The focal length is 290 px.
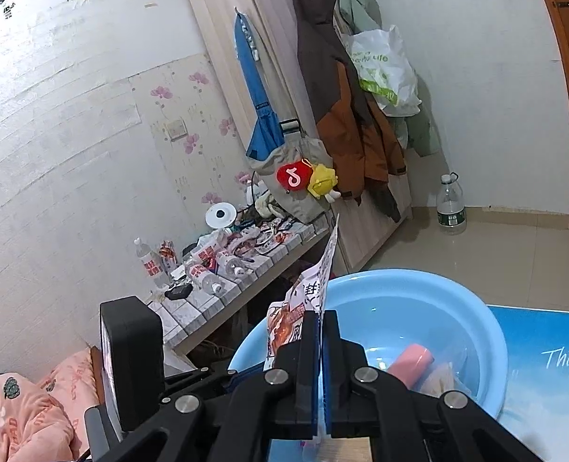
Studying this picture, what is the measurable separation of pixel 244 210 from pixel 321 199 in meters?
0.387

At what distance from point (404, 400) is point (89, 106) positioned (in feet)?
4.300

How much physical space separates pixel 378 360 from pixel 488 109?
1375 mm

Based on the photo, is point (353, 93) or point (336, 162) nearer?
point (353, 93)

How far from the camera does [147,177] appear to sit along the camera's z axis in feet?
3.631

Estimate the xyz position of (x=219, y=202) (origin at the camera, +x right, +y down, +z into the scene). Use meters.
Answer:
(-0.310, -0.136, 1.337)

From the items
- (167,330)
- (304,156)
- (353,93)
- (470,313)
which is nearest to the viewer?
(470,313)

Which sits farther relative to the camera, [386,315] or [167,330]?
[167,330]

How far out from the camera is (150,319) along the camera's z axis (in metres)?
0.129

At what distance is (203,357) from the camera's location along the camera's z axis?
3.405ft

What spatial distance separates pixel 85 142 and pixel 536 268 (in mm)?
1977

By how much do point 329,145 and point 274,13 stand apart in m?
0.588

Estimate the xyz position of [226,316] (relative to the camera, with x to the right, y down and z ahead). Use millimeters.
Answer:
(-194, 275, 899)

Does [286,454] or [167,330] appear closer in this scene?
[286,454]

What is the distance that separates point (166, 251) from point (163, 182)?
294mm

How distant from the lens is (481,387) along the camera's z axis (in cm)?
16.7

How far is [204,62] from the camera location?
118.9 centimetres

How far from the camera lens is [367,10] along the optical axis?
109.0 centimetres

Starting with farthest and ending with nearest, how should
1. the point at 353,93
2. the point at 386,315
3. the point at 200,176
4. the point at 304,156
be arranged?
the point at 200,176, the point at 304,156, the point at 353,93, the point at 386,315

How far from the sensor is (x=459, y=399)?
2.27 inches

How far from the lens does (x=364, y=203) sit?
129.7cm

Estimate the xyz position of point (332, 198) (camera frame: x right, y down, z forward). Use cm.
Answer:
(16.8, -11.3, 99.7)

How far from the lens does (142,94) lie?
3.391ft
